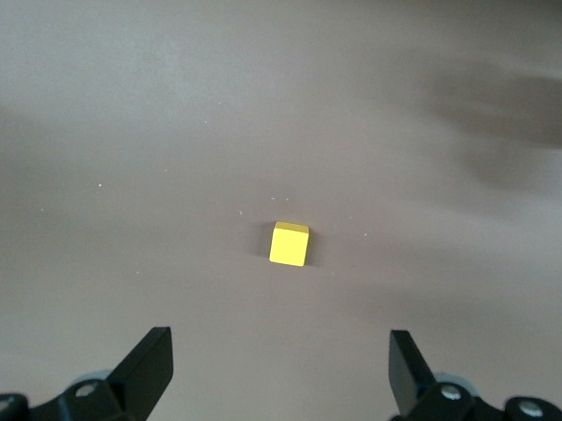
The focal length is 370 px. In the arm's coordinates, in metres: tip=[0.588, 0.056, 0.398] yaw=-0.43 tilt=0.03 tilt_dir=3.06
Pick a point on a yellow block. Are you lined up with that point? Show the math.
Yellow block: pixel (290, 236)
Going straight down, the gripper lands at: (307, 209)
Error right in the image ≈ -0.022 m
Error up in the image ≈ -0.032 m
Image right, in the arm's axes = (cos(yaw), sin(yaw)) = (cos(-0.43), sin(-0.43)) = (0.909, -0.417)
Image up, in the arm's axes = (-sin(yaw), cos(yaw)) = (0.417, 0.909)
Move = error right × image right + error up × image up = -0.022 × (0.909, -0.417) + (-0.032) × (0.417, 0.909) = (-0.033, -0.020) m
New position = tip + move = (0.588, 0.056) + (-0.033, -0.020) = (0.555, 0.036) m
Distance to move = √((-0.033)² + (-0.020)²) = 0.039 m
Lined up (within 0.02 m)? 0.039 ≥ 0.02, so no
